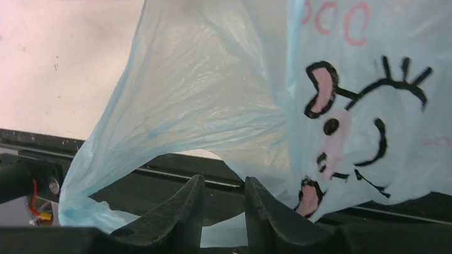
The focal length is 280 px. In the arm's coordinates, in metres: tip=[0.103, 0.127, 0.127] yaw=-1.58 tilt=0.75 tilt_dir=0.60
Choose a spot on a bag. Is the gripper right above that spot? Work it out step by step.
Bag: at (332, 89)
Going straight down, the gripper lands at: (288, 133)
Error right in the picture ≈ 0.036 m
Error up in the picture ≈ 0.042 m
Picture right, in the arm's axes = (cos(yaw), sin(yaw)) = (cos(-1.58), sin(-1.58)) = (-0.009, -1.000)
Picture up, in the arm's axes = (-sin(yaw), cos(yaw)) = (1.000, -0.009)
Move = error right × picture right + error up × picture up = 0.036 × (-0.009, -1.000) + 0.042 × (1.000, -0.009) = (0.042, -0.036) m
New position = tip + move = (0.103, 0.127) + (0.042, -0.036) = (0.145, 0.091) m
Length of the move = √(0.042² + (-0.036)²) = 0.055 m
Lined up (within 0.02 m)? 0.055 ≥ 0.02, so no
